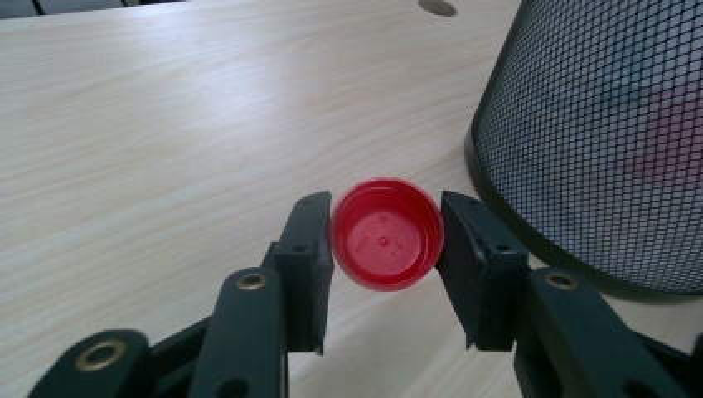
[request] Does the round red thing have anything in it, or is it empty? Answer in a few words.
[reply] It looks empty.
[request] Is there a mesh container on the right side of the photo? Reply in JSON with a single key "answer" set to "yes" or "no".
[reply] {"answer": "yes"}
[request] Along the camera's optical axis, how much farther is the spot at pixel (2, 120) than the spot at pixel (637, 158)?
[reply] 54 millimeters
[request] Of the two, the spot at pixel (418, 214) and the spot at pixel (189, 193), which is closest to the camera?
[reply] The spot at pixel (418, 214)
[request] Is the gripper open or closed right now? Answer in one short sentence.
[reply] The gripper is partly open, with its fingers closed around a red cap.
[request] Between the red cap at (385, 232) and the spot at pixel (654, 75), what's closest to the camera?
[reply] The red cap at (385, 232)
